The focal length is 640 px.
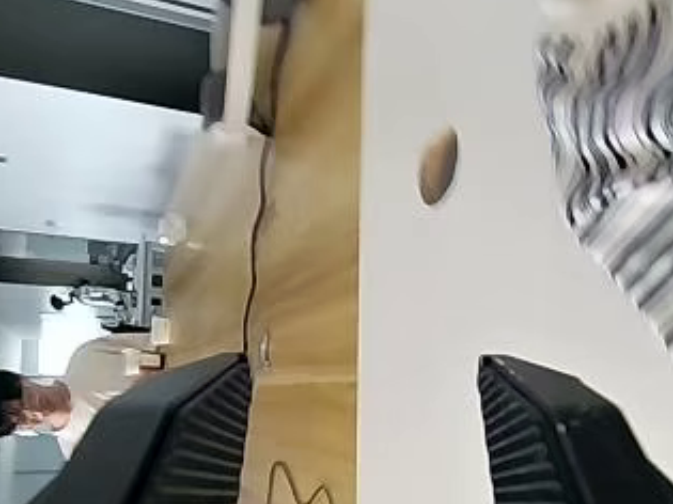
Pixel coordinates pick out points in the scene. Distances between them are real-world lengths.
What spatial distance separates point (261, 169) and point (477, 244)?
536mm

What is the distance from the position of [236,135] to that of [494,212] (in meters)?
0.513

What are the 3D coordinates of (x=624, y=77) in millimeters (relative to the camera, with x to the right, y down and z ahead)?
(104, -62, 236)

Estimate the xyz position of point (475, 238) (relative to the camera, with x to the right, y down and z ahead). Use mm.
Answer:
(71, -7, 329)

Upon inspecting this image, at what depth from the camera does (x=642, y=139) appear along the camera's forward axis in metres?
0.214

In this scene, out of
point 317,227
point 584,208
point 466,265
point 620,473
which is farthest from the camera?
point 317,227

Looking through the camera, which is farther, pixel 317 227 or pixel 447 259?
pixel 317 227

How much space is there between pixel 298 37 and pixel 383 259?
1.250 ft

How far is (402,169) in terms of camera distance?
1.390 feet

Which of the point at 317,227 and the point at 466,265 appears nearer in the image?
the point at 466,265

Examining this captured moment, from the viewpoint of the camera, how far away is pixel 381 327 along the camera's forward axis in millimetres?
428

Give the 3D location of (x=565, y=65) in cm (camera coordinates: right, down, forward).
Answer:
(9.5, -7.6, 27.5)

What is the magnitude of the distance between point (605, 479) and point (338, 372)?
0.451m

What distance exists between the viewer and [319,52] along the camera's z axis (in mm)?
646

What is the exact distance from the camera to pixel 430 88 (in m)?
0.401

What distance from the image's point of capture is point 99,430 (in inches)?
2.85

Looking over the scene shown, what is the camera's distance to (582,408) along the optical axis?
71 mm

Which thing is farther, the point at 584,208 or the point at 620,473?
the point at 584,208

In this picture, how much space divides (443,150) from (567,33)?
10.9cm

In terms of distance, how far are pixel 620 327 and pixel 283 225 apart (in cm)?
51.5

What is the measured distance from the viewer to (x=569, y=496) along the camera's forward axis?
60 millimetres

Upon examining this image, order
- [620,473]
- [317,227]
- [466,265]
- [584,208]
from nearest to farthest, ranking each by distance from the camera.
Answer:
1. [620,473]
2. [584,208]
3. [466,265]
4. [317,227]

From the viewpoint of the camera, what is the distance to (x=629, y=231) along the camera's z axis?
21.7 centimetres
